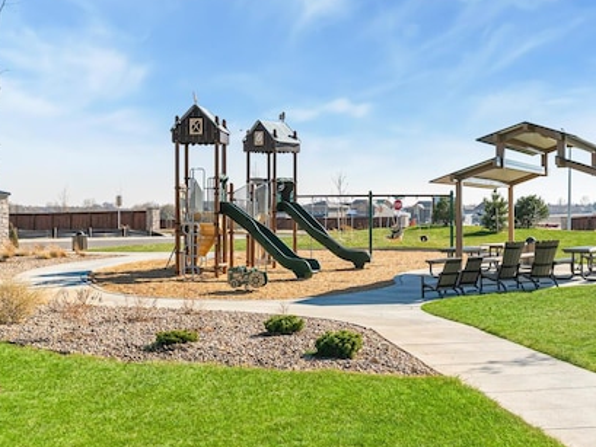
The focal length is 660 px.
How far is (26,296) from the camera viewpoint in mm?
10153

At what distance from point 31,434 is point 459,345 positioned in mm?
5013

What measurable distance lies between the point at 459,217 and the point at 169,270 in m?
8.31

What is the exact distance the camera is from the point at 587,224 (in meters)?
46.7

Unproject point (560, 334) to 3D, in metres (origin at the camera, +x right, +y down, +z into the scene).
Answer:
(3.48, 1.47, 8.68)

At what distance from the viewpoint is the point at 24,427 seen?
5220mm

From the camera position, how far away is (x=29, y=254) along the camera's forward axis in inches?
1035

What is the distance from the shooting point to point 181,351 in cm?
776

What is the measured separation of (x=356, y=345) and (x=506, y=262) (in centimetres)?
696

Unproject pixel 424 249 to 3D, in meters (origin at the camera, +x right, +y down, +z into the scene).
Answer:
(5.46, 1.13, 28.35)

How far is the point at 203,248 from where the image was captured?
58.5 ft

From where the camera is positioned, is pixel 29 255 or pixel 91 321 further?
pixel 29 255

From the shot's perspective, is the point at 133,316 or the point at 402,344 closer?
the point at 402,344

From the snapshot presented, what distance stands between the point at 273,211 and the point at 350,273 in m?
3.48

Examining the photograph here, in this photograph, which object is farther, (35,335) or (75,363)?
(35,335)

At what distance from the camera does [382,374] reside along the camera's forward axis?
21.9 feet

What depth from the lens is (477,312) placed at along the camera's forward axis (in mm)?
10642

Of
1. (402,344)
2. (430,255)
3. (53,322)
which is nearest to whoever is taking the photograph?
(402,344)

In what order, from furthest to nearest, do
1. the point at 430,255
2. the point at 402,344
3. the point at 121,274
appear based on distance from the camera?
the point at 430,255 → the point at 121,274 → the point at 402,344

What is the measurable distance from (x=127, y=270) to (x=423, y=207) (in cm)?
5009

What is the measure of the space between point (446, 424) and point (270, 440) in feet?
4.43

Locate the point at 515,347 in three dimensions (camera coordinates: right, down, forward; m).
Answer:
(2.66, 1.52, 8.04)

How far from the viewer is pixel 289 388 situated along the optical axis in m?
6.10
